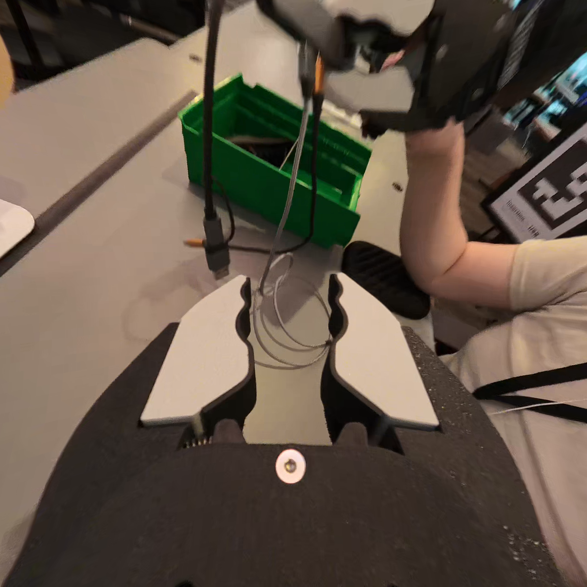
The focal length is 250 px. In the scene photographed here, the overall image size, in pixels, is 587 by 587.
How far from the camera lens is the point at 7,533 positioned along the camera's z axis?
0.18m

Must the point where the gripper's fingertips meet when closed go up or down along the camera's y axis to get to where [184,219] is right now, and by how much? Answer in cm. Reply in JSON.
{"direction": "up", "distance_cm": 10.2}

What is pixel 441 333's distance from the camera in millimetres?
613

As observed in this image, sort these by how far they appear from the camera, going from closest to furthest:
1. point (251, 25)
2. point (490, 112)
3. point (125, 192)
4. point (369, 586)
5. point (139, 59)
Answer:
point (369, 586)
point (125, 192)
point (139, 59)
point (251, 25)
point (490, 112)

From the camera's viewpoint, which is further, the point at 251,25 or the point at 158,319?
the point at 251,25

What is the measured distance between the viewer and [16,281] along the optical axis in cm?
25.7

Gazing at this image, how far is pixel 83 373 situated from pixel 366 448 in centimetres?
29.4

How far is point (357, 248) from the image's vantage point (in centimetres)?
45.5

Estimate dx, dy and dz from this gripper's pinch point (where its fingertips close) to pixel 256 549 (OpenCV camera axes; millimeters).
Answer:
(-5, 49, -105)

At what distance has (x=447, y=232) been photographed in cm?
37.4

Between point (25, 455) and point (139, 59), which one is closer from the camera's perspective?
point (25, 455)

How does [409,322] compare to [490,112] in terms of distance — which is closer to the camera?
[409,322]

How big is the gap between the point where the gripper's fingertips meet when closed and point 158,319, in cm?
21.8

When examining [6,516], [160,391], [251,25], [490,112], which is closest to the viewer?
[160,391]

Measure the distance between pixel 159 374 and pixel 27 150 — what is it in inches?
18.23

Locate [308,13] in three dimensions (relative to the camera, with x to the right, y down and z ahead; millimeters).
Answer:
(8, -160, 141)

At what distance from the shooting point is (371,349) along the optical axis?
82mm

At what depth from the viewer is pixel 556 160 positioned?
2.027 ft

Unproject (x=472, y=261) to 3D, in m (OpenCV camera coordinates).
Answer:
(0.289, -0.051, 0.398)

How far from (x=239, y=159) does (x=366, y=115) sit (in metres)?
0.20

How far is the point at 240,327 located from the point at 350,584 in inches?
2.79

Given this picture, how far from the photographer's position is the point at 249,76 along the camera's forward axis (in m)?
0.72

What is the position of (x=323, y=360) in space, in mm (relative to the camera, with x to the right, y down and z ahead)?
(42, 93, 342)

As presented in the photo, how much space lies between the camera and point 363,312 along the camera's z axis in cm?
9.9

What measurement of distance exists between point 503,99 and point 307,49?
161 millimetres

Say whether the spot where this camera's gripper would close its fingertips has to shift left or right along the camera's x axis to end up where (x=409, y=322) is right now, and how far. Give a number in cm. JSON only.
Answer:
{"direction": "right", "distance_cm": 20.8}

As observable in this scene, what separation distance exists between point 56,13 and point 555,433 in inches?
72.46
